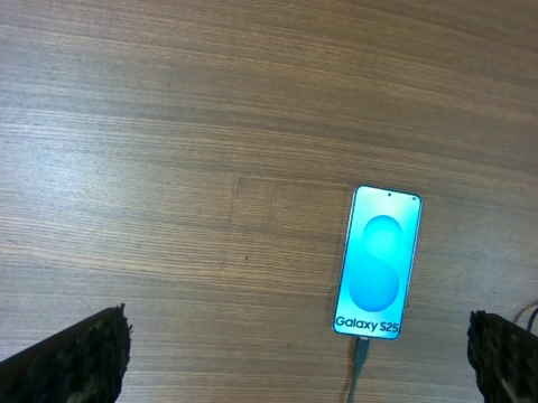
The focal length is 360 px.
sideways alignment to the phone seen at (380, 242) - 7 centimetres right
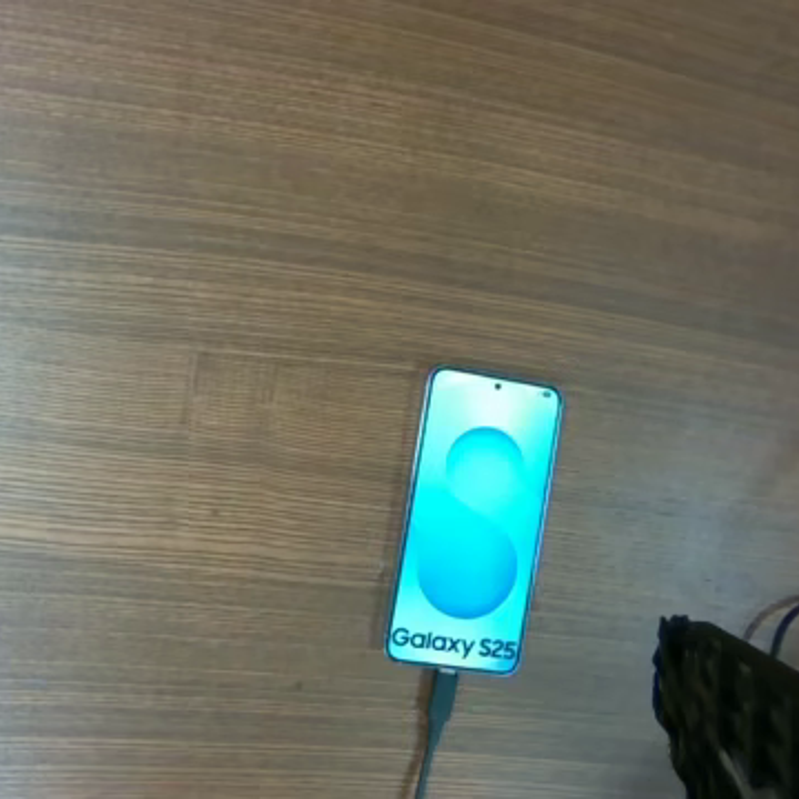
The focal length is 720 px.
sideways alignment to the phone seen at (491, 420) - 8 centimetres right
